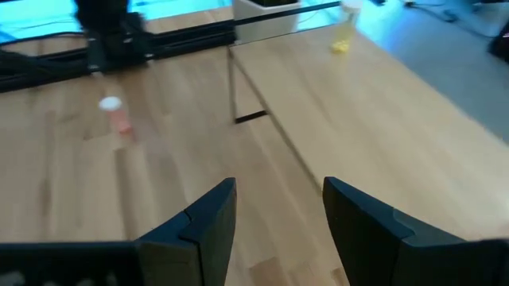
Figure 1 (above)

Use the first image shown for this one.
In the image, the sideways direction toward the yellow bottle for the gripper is right.
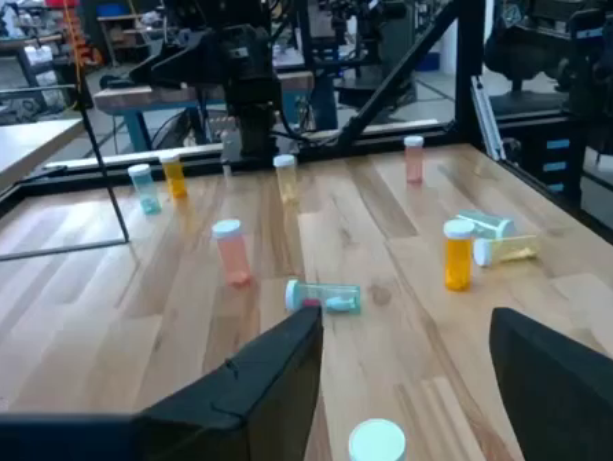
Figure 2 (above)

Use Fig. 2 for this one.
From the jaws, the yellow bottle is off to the right as seen in the photo.
